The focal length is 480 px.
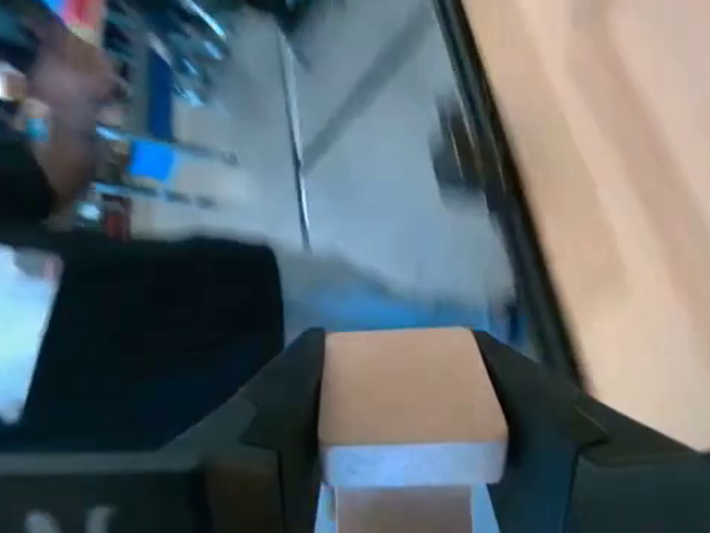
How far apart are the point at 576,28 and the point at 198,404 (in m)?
0.419

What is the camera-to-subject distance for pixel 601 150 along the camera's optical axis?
0.322 metres

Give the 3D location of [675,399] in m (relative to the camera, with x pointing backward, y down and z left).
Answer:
(-0.262, 0.073, -0.177)

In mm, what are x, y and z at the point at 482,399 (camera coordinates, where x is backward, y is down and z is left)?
(-79, 22, -21)

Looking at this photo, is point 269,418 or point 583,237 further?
point 583,237

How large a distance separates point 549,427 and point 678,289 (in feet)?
0.842

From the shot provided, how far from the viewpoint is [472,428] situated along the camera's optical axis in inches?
2.93

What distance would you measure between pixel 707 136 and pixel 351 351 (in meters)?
0.282

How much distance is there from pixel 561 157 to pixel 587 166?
0.080 feet

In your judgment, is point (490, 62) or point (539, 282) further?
point (490, 62)

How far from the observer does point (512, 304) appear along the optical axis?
0.360 m

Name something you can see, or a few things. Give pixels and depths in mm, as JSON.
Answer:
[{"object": "pale tan studded brick", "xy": [411, 393], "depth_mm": 81}]

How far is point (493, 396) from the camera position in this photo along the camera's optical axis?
0.263 ft

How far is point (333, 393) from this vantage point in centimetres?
8.2

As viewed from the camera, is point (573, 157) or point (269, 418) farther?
point (573, 157)

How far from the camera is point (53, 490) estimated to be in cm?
3.4

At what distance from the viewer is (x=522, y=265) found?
1.172ft

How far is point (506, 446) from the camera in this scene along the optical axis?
7.6 cm
